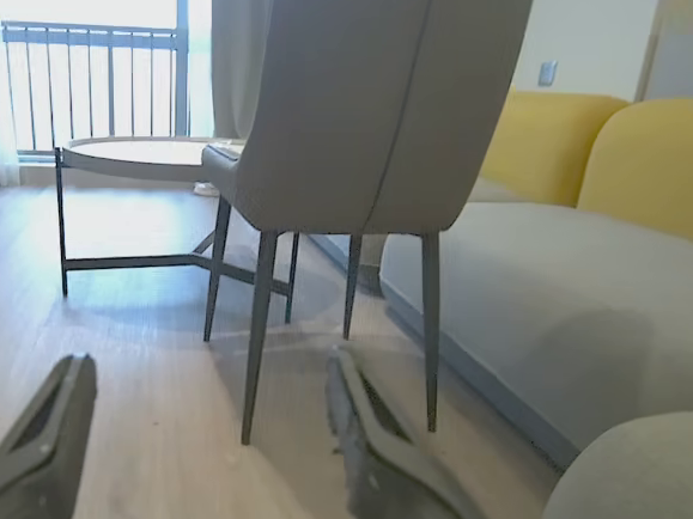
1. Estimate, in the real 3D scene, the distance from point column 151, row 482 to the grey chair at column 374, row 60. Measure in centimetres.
76.8 centimetres
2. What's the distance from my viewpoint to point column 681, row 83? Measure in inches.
86.3 inches
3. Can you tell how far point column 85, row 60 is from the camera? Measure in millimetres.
3504 millimetres
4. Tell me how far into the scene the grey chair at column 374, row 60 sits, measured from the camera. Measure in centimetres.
91.1 centimetres
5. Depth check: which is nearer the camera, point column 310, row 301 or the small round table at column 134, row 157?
The small round table at column 134, row 157
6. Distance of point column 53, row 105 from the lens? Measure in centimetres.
346.9 centimetres
